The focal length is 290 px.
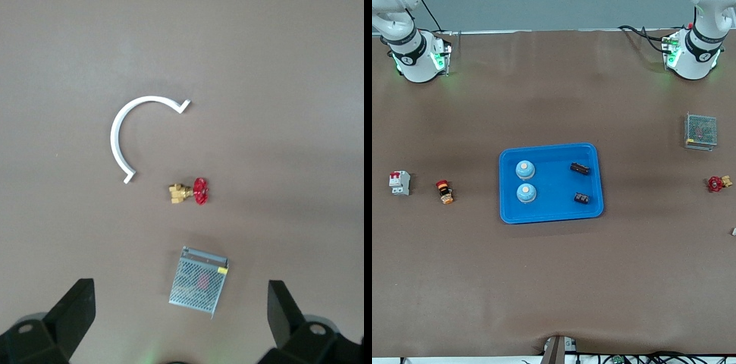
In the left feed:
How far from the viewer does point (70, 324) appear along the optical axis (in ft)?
0.41

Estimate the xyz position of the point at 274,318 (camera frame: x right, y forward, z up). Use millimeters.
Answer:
(44, 134, -64)

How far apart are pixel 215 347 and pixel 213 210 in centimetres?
33.6

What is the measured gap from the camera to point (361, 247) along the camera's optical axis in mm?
583

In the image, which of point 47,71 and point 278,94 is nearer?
point 278,94

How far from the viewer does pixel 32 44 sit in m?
0.57

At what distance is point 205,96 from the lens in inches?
21.71

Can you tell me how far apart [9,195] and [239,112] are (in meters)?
0.51

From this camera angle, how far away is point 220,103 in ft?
1.81

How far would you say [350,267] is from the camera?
1.955 ft

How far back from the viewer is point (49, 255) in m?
0.67

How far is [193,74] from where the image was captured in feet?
1.79

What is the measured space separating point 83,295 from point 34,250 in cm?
60.7

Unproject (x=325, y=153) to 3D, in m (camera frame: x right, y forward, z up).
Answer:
(0.277, 0.549, 0.055)

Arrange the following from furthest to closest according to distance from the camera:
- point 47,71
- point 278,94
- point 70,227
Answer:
1. point 70,227
2. point 47,71
3. point 278,94

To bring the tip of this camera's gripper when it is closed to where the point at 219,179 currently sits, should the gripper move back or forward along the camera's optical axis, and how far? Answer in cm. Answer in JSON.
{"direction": "forward", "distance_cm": 42.2}

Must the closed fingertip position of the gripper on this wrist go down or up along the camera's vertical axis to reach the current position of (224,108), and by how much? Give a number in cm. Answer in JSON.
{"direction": "up", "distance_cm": 20.4}

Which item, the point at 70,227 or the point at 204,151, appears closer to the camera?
the point at 204,151

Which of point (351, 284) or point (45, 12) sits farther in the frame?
point (351, 284)

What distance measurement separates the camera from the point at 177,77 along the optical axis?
1.801 ft

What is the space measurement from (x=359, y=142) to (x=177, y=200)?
1.195 ft

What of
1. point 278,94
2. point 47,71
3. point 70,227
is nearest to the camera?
point 278,94

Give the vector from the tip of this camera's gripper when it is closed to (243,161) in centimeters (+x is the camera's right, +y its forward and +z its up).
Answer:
(12.0, 40.7, 10.5)

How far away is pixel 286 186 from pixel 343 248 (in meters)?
0.18

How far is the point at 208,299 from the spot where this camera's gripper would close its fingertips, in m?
0.49

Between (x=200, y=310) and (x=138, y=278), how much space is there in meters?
0.16

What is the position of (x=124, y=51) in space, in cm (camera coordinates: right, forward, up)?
(-10.5, 54.9, 24.1)
